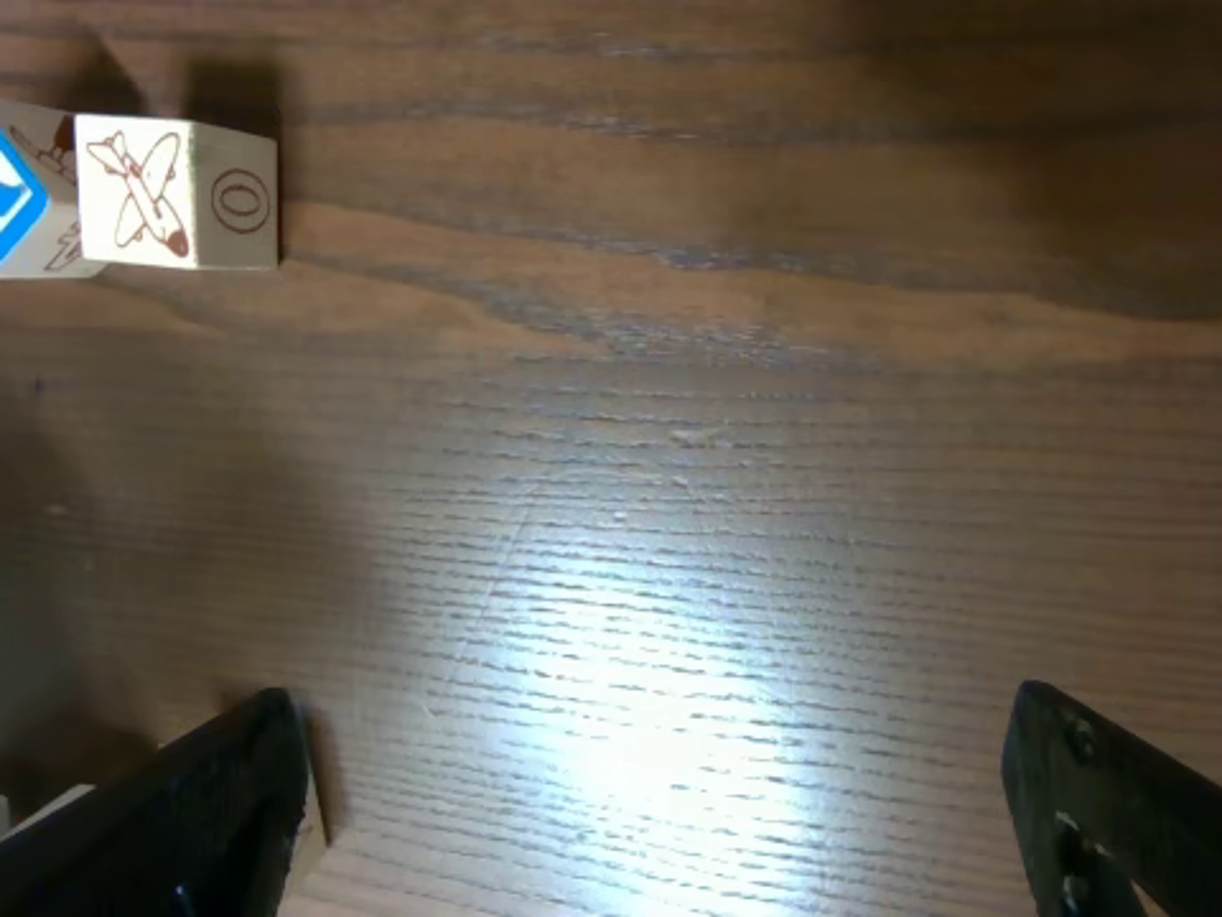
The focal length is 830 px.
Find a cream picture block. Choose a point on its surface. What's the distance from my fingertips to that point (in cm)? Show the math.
Where the fingertips would meet: at (637, 758), depth ≈ 9.5 cm
Cream picture block: at (179, 177), depth ≈ 17.0 cm
Forward = object depth - fingertip depth = 17.0 - 9.5 = 7.5 cm
Right of the fingertips ≈ -9.5 cm
Down from the fingertips ≈ -9.2 cm
Total distance = √(forward² + right² + down²) = √(7.5² + (-9.5)² + (-9.2)²) = 15.2 cm
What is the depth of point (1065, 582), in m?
0.179
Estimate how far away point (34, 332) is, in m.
0.222
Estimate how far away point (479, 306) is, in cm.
19.4
